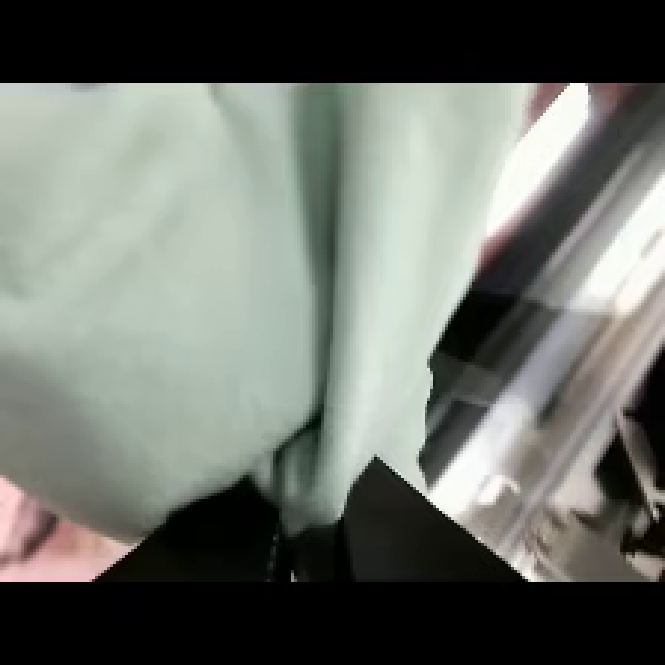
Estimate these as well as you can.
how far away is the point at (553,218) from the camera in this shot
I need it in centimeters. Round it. about 47 centimeters
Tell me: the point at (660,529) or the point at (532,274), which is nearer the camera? the point at (532,274)
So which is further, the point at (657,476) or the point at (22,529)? the point at (657,476)
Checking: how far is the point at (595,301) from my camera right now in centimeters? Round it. about 54 centimeters
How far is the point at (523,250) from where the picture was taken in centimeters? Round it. about 46 centimeters
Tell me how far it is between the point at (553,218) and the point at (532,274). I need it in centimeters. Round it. about 4 centimeters
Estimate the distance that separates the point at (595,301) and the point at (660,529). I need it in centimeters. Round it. about 24 centimeters
